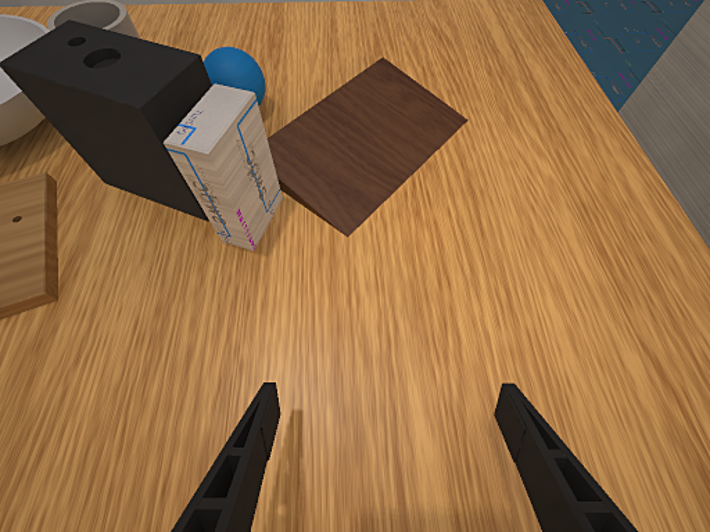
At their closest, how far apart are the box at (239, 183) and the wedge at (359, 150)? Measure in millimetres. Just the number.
4
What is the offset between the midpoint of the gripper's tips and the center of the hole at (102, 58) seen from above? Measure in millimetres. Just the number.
189
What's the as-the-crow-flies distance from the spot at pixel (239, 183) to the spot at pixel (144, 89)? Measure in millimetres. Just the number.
52
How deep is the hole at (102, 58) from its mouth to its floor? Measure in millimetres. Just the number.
5
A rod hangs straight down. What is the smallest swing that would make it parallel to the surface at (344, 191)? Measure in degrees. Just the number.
79
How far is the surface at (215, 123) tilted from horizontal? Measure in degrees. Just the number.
0
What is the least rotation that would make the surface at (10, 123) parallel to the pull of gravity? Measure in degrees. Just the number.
29
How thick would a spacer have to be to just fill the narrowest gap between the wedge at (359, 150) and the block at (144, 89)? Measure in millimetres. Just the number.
6
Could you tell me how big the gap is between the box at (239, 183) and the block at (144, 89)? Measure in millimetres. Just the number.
13
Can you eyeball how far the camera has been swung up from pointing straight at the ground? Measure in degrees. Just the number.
29
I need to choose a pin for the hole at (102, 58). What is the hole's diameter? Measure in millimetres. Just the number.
16
